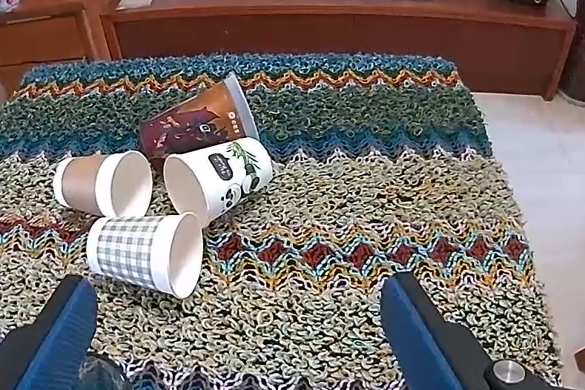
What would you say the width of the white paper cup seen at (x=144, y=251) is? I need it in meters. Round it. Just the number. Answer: 0.06
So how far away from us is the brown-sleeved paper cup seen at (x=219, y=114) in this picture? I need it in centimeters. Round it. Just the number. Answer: 47
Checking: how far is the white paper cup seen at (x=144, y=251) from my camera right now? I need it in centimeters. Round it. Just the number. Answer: 36
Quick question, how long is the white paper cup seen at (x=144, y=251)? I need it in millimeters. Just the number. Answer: 103
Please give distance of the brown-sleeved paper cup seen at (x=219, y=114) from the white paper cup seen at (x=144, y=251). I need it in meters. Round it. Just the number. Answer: 0.17
